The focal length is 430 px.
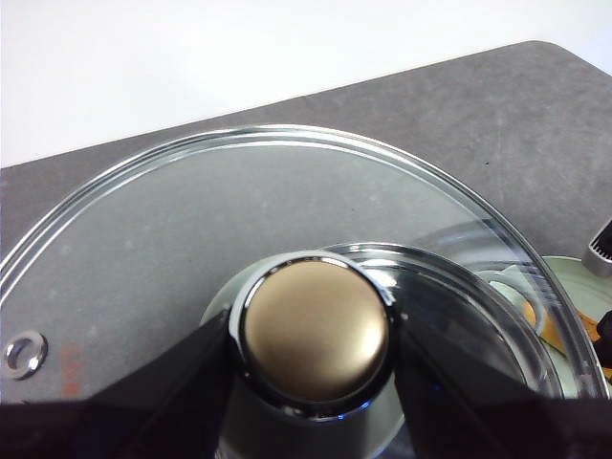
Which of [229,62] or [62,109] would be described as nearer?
[62,109]

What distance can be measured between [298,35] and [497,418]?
2.440 ft

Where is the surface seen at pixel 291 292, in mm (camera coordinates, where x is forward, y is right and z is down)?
(110, -6, 16)

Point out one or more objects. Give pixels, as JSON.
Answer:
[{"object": "glass lid", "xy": [144, 240]}]

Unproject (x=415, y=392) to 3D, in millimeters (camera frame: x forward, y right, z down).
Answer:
(103, 24, 38)

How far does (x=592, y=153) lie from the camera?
0.691m

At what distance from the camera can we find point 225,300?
0.145 m

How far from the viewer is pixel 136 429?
0.227 feet

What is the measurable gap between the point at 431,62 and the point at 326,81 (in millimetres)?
239

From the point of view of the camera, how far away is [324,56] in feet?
2.527

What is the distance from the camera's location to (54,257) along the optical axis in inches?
7.38

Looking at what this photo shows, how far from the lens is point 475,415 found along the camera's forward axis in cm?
7.5

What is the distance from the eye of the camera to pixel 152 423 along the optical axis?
7.4 cm

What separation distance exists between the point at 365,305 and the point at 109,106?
0.670 meters

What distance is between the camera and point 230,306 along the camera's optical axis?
124 millimetres

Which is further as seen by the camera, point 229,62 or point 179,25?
point 229,62

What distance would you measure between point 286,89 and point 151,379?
0.747 meters

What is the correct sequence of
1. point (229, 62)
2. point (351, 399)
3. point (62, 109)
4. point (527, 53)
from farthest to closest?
point (527, 53) → point (229, 62) → point (62, 109) → point (351, 399)
